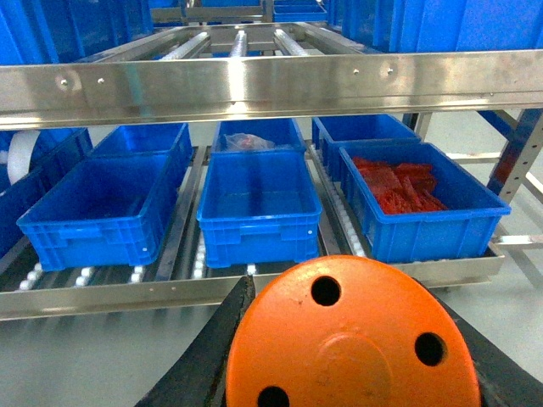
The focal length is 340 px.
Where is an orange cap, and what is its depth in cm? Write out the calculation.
Position in the image: (351, 338)
Edges: (236, 330), (459, 330)
Size in pixels = 459 - 236 = 223 px
Actual size ≈ 4.3 cm
Distance from the camera = focal length × actual size / size in pixels = 340 × 4.3 / 223 = 6.6 cm
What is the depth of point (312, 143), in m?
1.713
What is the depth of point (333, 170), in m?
1.350
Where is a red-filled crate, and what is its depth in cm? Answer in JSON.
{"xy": [415, 198], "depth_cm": 109.3}
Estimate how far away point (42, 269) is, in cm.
97.1
